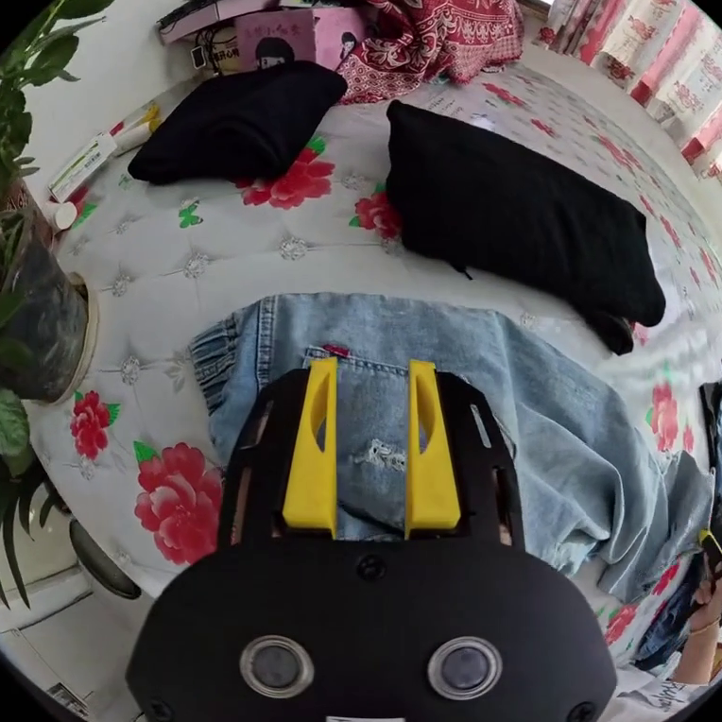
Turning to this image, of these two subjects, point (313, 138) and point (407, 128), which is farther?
point (313, 138)

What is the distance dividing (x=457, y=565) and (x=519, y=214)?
0.32m

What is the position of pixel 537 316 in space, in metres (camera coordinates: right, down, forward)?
(0.211, -0.055, 0.273)

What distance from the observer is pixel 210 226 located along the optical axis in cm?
26.7

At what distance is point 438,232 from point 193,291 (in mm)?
262

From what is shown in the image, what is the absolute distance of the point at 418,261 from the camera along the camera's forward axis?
27.4 cm

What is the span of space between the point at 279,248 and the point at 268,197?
0.09m

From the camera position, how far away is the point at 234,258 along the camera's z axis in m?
0.26

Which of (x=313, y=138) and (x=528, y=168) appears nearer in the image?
(x=528, y=168)

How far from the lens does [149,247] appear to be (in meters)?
0.26

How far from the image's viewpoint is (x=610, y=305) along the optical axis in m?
0.25

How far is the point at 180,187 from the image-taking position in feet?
0.93

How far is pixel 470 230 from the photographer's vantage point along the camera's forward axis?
234mm

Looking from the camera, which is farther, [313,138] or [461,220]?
[313,138]

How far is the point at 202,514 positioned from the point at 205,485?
3.0 centimetres

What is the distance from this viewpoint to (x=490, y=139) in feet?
0.85

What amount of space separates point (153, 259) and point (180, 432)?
21.1cm

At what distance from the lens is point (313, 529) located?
0.06m

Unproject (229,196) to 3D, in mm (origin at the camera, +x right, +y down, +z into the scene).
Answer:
(-172, -210, 279)

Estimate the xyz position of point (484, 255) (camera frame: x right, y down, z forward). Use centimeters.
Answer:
(13.0, -11.2, 24.9)

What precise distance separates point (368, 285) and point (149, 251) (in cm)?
28.1
